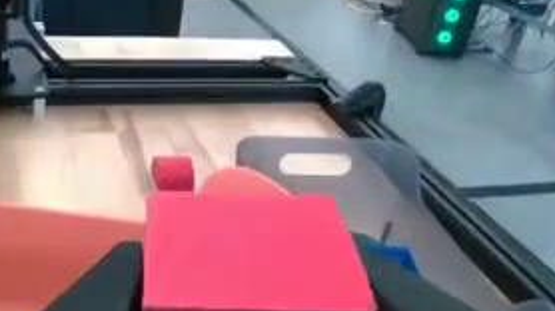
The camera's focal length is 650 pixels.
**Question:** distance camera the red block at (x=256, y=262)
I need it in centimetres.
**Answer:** The red block at (x=256, y=262) sits about 9.2 centimetres away.

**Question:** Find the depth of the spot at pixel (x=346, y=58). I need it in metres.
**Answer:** 3.382 metres or so.

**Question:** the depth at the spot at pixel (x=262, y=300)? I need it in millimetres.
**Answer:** Close to 87 millimetres.

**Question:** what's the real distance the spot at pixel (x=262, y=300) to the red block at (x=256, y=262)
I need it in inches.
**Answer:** About 0.3 inches apart.

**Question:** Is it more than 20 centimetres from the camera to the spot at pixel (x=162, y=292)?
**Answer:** no

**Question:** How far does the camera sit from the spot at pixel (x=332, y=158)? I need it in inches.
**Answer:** The camera is 19.8 inches from the spot at pixel (x=332, y=158).

